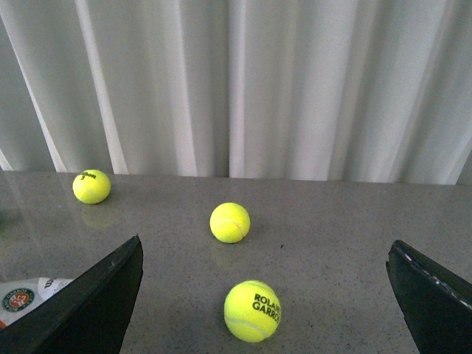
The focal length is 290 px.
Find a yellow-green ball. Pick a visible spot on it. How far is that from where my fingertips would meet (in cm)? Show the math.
Where the fingertips would meet: at (259, 246), depth: about 10.0 cm
Yellow-green ball: at (253, 310), depth: about 32.0 cm
Forward = object depth - fingertip depth = 32.0 - 10.0 = 22.0 cm
Right of the fingertips: about 1.1 cm
Down from the fingertips: about 11.9 cm
Distance = sqrt(forward^2 + right^2 + down^2) = sqrt(22.0^2 + 1.1^2 + 11.9^2) = 25.0 cm
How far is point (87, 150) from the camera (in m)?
0.727
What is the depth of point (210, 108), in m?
0.636
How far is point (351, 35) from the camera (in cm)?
52.3
